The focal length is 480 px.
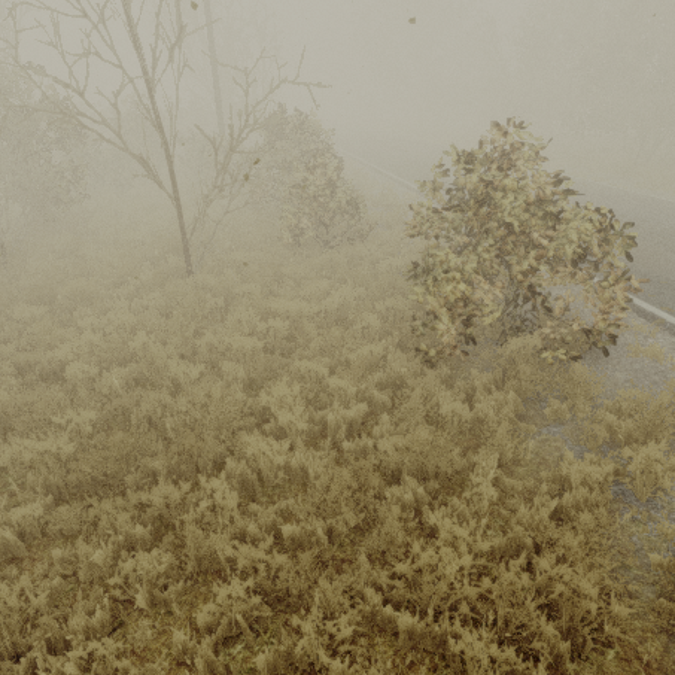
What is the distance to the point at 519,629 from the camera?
3844mm

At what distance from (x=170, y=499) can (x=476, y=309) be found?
15.2 ft

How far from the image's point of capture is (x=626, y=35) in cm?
2503

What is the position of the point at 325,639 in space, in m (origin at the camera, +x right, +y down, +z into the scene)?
(-0.10, 2.27, 3.65)

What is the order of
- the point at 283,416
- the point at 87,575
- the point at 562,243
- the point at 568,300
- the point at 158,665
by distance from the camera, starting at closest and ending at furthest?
the point at 158,665 < the point at 87,575 < the point at 283,416 < the point at 562,243 < the point at 568,300

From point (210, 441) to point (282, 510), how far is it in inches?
46.7

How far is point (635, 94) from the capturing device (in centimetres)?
2260

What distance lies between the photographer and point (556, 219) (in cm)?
616

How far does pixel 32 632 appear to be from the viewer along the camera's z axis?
11.9ft

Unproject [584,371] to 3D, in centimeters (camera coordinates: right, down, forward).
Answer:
(316, 43, 635)

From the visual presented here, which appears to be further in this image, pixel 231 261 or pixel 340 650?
pixel 231 261

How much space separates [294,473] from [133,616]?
202 cm

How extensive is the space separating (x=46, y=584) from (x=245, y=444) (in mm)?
2178

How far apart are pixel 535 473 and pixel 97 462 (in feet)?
15.8

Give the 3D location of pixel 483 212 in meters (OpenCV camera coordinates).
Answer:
(2.15, -1.87, 7.18)

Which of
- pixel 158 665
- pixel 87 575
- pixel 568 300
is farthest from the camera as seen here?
pixel 568 300

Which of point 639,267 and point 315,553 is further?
point 639,267

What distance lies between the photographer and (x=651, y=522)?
4.82 m

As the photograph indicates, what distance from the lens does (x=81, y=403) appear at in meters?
6.47

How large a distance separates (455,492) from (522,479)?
0.81 metres

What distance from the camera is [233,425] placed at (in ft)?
19.7

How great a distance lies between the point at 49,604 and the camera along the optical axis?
405cm

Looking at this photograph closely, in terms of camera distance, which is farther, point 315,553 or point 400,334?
point 400,334
